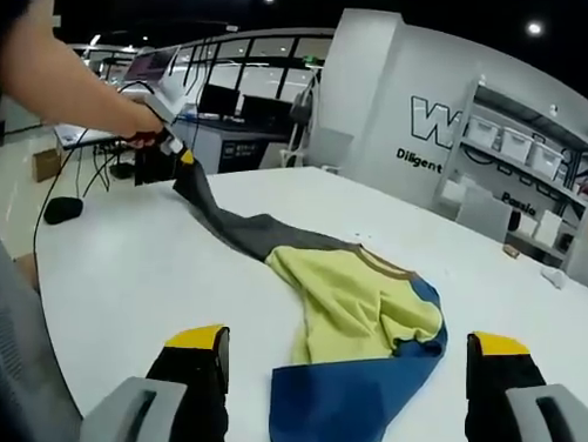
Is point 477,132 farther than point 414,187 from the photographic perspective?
No

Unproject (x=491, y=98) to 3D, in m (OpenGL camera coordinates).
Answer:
(1.713, 1.141, -1.503)

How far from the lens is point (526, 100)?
150.1 cm

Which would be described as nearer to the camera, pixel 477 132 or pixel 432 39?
pixel 477 132

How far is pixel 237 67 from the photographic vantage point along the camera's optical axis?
3962mm

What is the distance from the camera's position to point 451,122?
2.065 metres

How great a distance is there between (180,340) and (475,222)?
6.490ft

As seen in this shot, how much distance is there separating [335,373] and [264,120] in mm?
3414

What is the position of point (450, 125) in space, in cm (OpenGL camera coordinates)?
(158.7, 102.3, -207.9)

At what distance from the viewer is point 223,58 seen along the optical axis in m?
4.114

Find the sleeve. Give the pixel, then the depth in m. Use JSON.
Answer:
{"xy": [242, 226], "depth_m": 0.469}

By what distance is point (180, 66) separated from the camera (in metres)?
4.879

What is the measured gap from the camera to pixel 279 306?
0.992ft

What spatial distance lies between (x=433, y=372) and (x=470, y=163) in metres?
2.569

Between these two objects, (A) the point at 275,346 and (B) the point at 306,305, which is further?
(B) the point at 306,305

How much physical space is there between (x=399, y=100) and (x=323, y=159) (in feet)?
3.580

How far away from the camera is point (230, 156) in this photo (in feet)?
7.374

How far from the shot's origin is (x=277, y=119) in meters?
3.113
